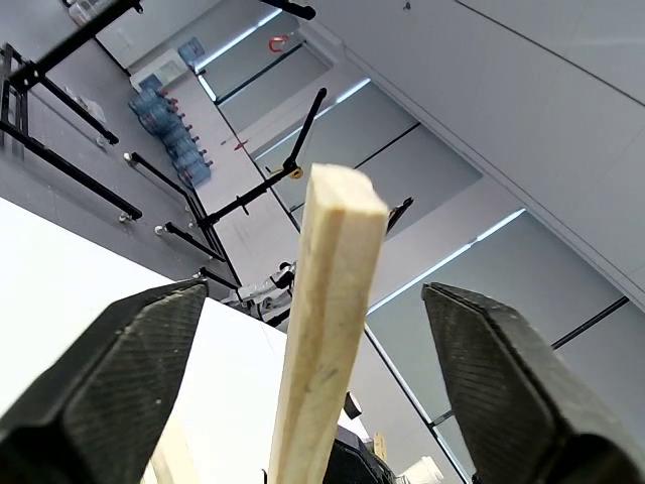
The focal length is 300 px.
Operator: Tell me the distance from the viewpoint to pixel (108,316). Answer in centimeters. Leave out the unit.
Robot: 6.5
Operator: Measured from the camera, is pixel (584,69) farther than pixel (457,409)? True or false?
Robot: true
Operator: What distance separates pixel (424,297) from the camera? Answer in centimeters. Leave out the unit.
Robot: 10.9
Operator: Need the camera-distance difference: pixel (228,369) minus pixel (442,333). Answer in centimeters. Leave out the unit.
Robot: 49.9
Operator: Camera-to-pixel (116,352) range? Answer in centimeters. Leave out the unit.
Robot: 5.9
Operator: How far is it from pixel (424,297) over to pixel (584,69)? Answer in centimeters. Leave out the unit.
Robot: 237.6
Operator: Any idea how far pixel (108,316) is from pixel (228,369)? Answer in centimeters. Leave out the unit.
Robot: 56.9
